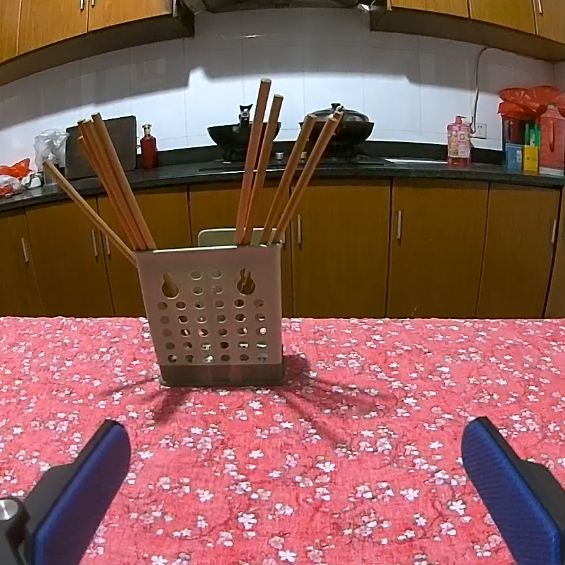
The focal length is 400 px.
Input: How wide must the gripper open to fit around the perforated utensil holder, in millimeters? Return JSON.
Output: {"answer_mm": 127}
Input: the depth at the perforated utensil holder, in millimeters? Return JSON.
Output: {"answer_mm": 356}
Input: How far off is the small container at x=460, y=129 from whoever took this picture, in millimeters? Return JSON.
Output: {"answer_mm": 1752}
